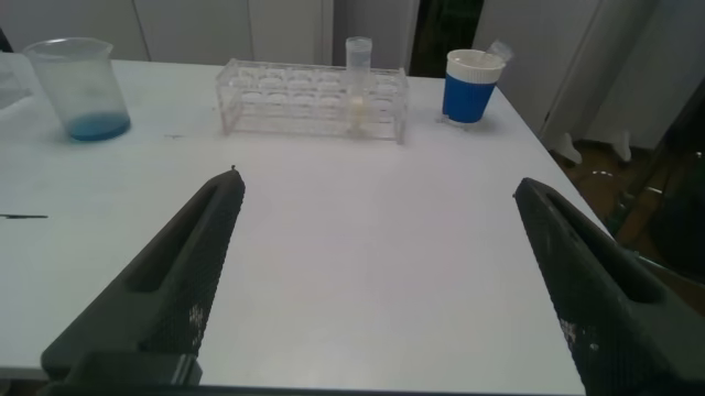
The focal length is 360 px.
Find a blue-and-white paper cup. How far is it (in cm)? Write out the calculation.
Location: (476, 66)
Opposite edges: (470, 122), (477, 51)
Span in the image = sqrt((477 - 470)^2 + (122 - 51)^2) = 71 px
Physical span ≈ 10.0 cm
Depth = focal length * physical span / span in the image = 360 * 10.0 / 71 = 50.7 cm
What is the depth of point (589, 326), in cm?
8.1
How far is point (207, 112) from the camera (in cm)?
51.8
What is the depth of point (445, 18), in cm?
245.8
